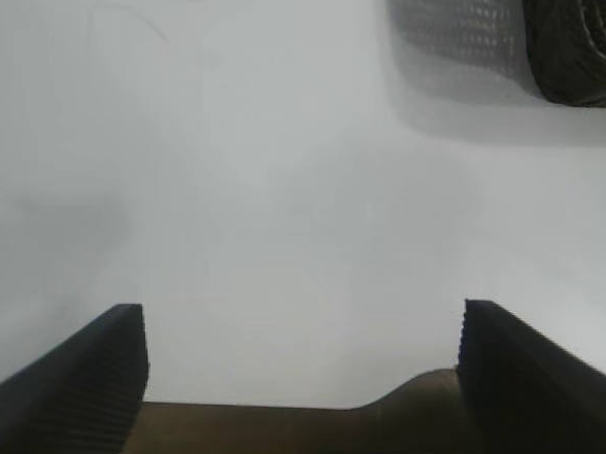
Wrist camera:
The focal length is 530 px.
Question: Tell me the distance from the viewpoint to the point at x=359, y=348.
(A) 0.312m
(B) 0.161m
(C) 0.606m
(D) 0.083m
Answer: A

Question: Tell me the distance from the viewpoint to the point at x=577, y=438.
(A) 0.080m
(B) 0.184m
(C) 0.280m
(D) 0.121m
Answer: A

Question: Tell me the distance from the viewpoint to the point at x=186, y=161.
(A) 0.332m
(B) 0.494m
(C) 0.736m
Answer: A

Question: Tell me the distance from the viewpoint to the point at x=458, y=175.
(A) 0.543m
(B) 0.343m
(C) 0.858m
Answer: B

Question: Tell me the distance from the viewpoint to the point at x=203, y=158.
(A) 0.333m
(B) 0.668m
Answer: A

Question: Tell me the distance from the viewpoint to the point at x=372, y=133.
(A) 1.407m
(B) 2.836m
(C) 0.346m
(D) 0.698m
Answer: C

Question: what depth is the point at x=583, y=341 at
(A) 0.199m
(B) 0.323m
Answer: B

